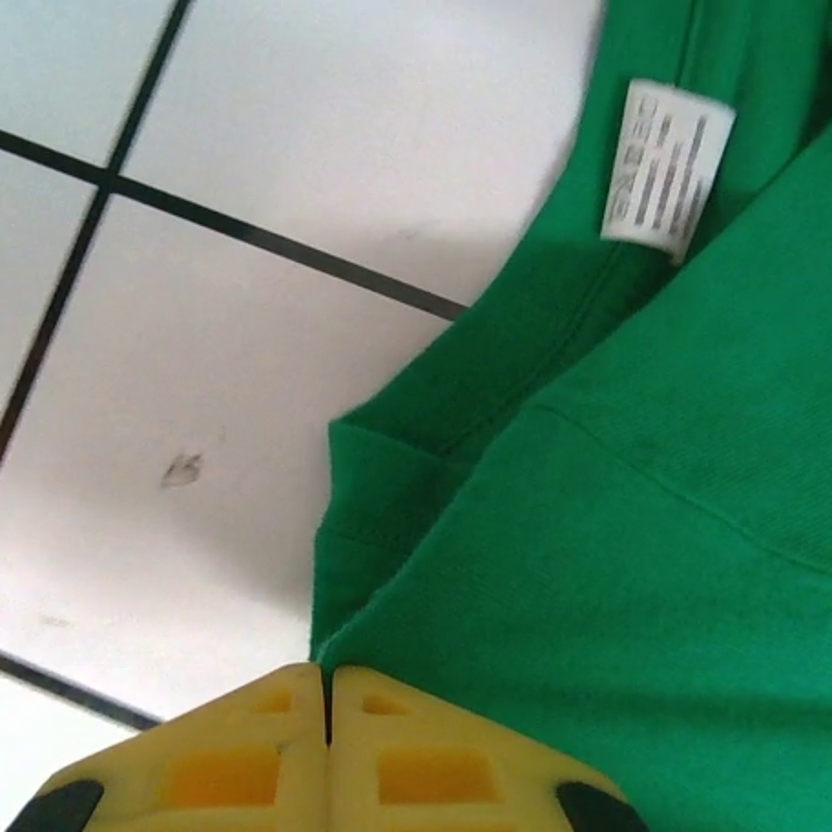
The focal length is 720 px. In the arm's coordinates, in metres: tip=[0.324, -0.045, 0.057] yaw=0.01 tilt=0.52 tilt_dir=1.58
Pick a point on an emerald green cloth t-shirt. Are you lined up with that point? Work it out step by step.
Emerald green cloth t-shirt: at (608, 530)
Spot straight below the gripper: (319, 635)
Offset right in the picture ~ 0.055 m
Offset up in the picture ~ 0.020 m
Picture right, in the arm's axes = (cos(yaw), sin(yaw)) = (cos(0.01), sin(0.01)) = (1.000, 0.010)
Picture up, in the arm's axes = (-sin(yaw), cos(yaw)) = (-0.010, 1.000)
Move = offset right * picture right + offset up * picture up = 0.055 * (1.000, 0.010) + 0.020 * (-0.010, 1.000) = (0.055, 0.021) m
Target = tip + move = (0.324, -0.045) + (0.055, 0.021) = (0.379, -0.024) m
Distance to move = sqrt(0.055**2 + 0.021**2) = 0.059 m
Lined up (within 0.02 m)? 0.059 >= 0.02, so no
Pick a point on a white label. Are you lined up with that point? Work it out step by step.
White label: at (672, 141)
Spot straight below the gripper: (319, 635)
Offset right in the picture ~ 0.071 m
Offset up in the picture ~ 0.096 m
Picture right, in the arm's axes = (cos(yaw), sin(yaw)) = (cos(0.01), sin(0.01)) = (1.000, 0.010)
Picture up, in the arm's axes = (-sin(yaw), cos(yaw)) = (-0.010, 1.000)
Move = offset right * picture right + offset up * picture up = 0.071 * (1.000, 0.010) + 0.096 * (-0.010, 1.000) = (0.070, 0.097) m
Target = tip + move = (0.324, -0.045) + (0.070, 0.097) = (0.394, 0.052) m
Distance to move = sqrt(0.070**2 + 0.097**2) = 0.120 m
Lined up (within 0.02 m)? 0.120 >= 0.02, so no
